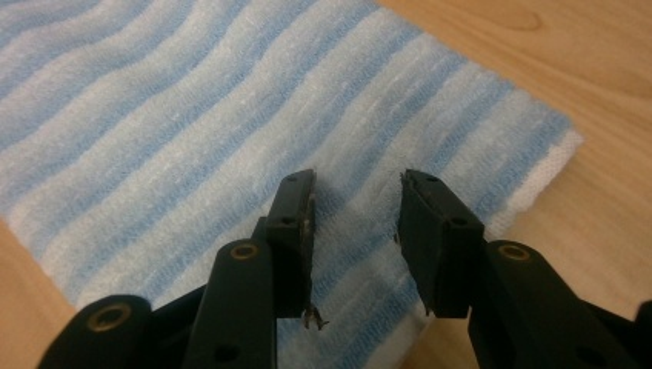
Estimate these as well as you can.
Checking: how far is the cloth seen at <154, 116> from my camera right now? 5 inches
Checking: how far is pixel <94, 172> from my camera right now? 4 inches
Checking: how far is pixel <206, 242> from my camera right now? 4 inches
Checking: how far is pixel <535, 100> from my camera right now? 4 inches
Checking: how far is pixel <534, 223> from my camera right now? 4 inches
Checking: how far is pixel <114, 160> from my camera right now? 4 inches
